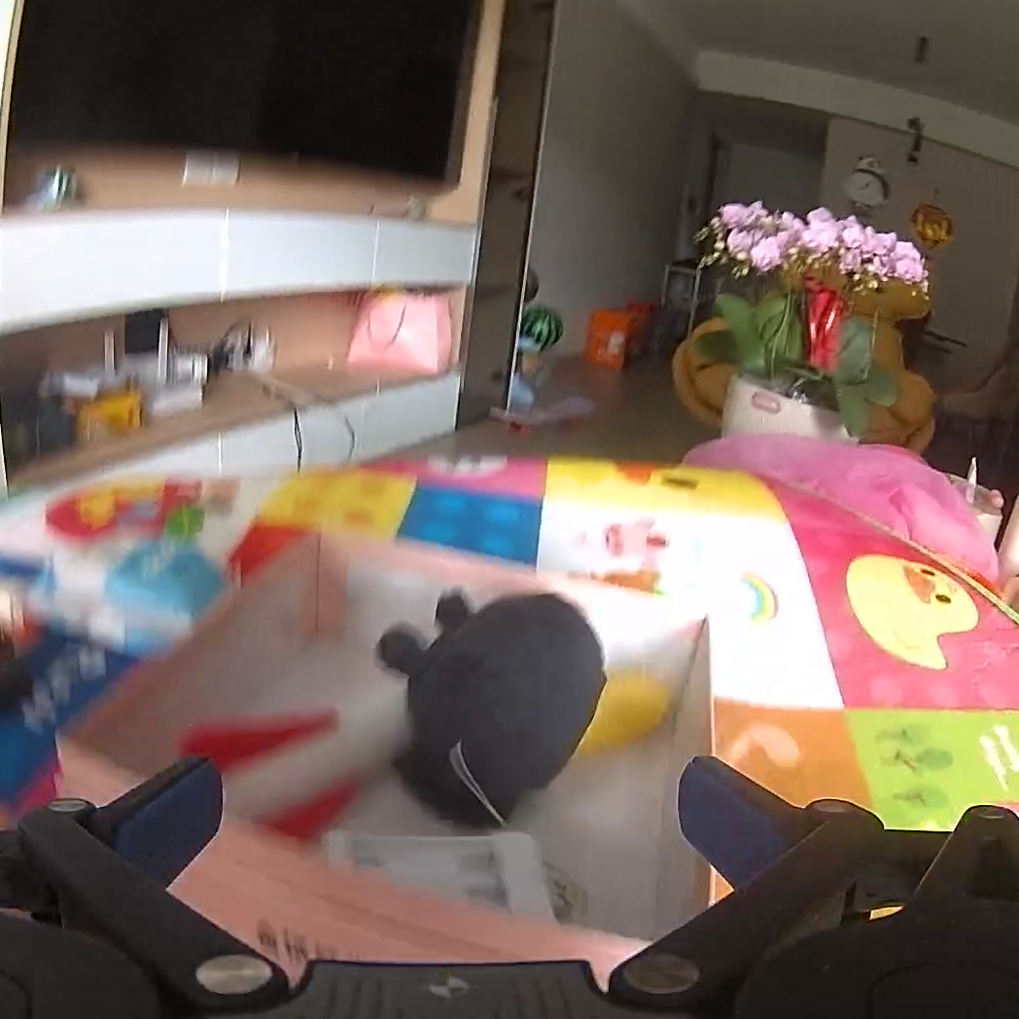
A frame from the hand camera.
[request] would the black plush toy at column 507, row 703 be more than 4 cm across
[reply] yes
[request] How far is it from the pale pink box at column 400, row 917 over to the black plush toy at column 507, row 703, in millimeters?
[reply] about 110 mm
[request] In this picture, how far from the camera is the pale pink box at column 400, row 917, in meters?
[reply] about 0.168 m
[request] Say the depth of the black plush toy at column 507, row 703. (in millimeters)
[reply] about 265 mm
